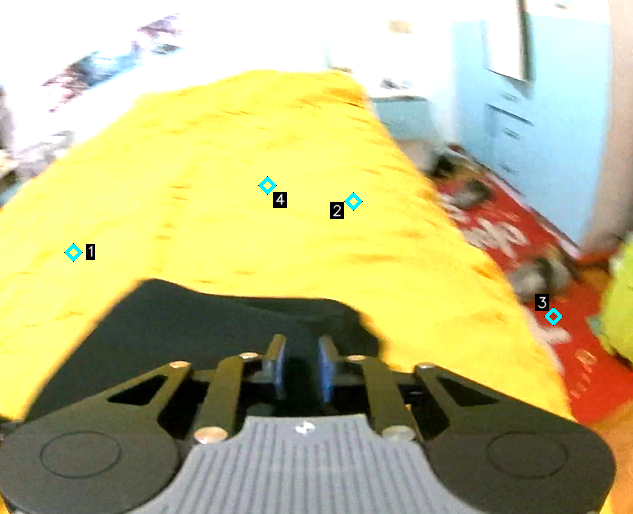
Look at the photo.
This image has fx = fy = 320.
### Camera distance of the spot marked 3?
85.0 centimetres

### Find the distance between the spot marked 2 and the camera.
41.5 centimetres

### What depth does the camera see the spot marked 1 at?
45.9 centimetres

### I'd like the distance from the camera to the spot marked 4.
51.0 centimetres

